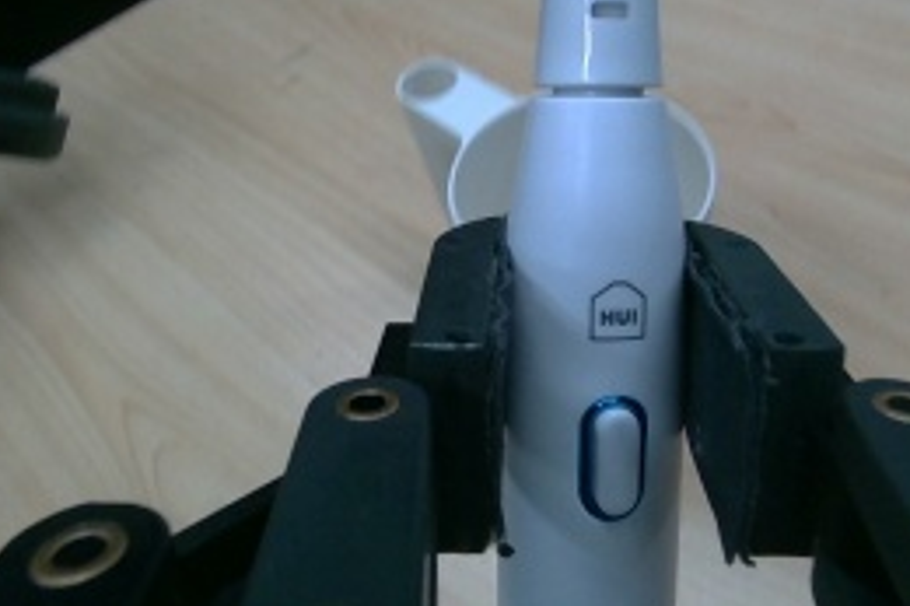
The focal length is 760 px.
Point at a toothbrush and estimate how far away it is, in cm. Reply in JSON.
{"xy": [593, 225], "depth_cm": 8.8}
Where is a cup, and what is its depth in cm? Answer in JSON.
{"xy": [467, 117], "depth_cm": 23.9}
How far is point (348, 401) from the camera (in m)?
0.070
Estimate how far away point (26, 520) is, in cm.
27.8
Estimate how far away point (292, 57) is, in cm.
44.7
